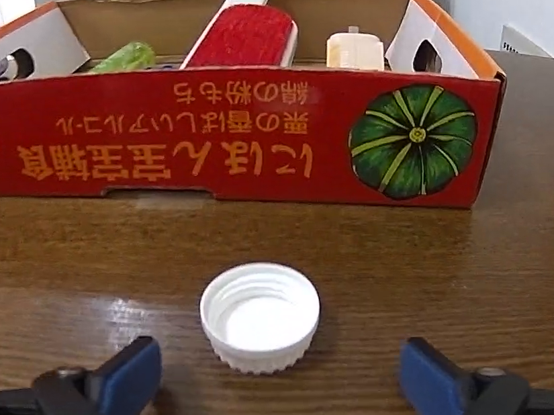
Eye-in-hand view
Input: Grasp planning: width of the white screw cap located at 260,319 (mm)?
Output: 41mm
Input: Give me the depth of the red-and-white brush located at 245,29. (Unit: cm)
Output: 27.5cm
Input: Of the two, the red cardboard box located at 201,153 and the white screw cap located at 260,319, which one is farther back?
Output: The red cardboard box
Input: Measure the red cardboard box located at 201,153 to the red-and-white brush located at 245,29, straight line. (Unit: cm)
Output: 9.5cm
